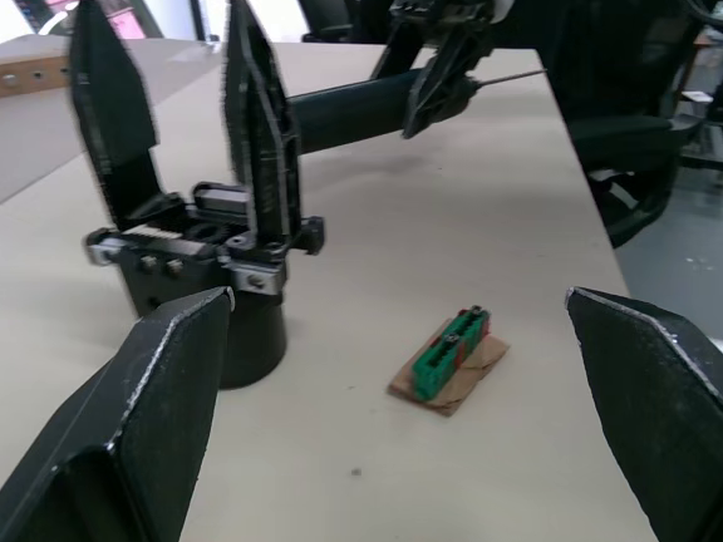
Input: Need the farther of point (444, 369) and point (642, 171) from the camera.
Output: Of the two, point (444, 369) and point (642, 171), the farther is point (642, 171).
Input: What's the distance to point (91, 103) from the camera position?
Output: The range from the camera to point (91, 103) is 6 inches.
Input: how far is point (315, 235) from point (642, 171) in real life
Output: As the crow flies, point (642, 171) to point (315, 235) is 36 inches.
Input: Could you estimate how far point (427, 454) is from the camera?
Output: The photo places point (427, 454) at a depth of 7 inches.
Input: From the camera's point of view, is point (315, 235) or point (153, 503) farther away?
Output: Of point (153, 503) and point (315, 235), the more remote from the camera is point (315, 235).
Input: Distance between point (427, 454) and point (399, 95) please
Output: Point (427, 454) and point (399, 95) sit about 9 inches from each other.
Input: At what distance from the camera does point (399, 95) appear?
Output: In camera coordinates, point (399, 95) has a depth of 13 inches.
